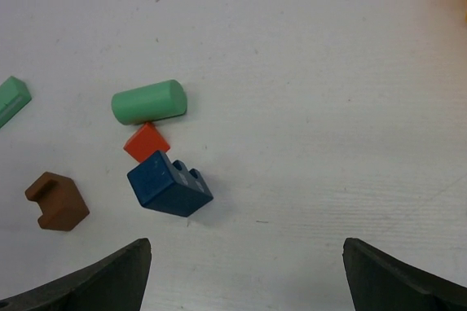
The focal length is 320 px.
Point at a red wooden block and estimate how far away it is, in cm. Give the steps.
Location: (146, 142)
Opposite edges: (135, 158), (159, 134)
Span in pixels = √((159 - 135)² + (158 - 134)²) = 34 px
Real span ≈ 3.0 cm
Distance from the camera = focal length · real span / span in pixels = 320 · 3.0 / 34 = 28.2 cm
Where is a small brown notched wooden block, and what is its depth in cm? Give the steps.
Location: (55, 193)
Opposite edges: (42, 175), (70, 230)
Span in pixels = √((70 - 42)² + (230 - 175)²) = 62 px
Real span ≈ 5.4 cm
Distance from the camera = focal length · real span / span in pixels = 320 · 5.4 / 62 = 27.9 cm
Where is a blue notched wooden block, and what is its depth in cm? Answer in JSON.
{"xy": [169, 189], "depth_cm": 20.9}
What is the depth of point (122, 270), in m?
0.12
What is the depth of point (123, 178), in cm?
28.8
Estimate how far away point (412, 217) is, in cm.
21.0
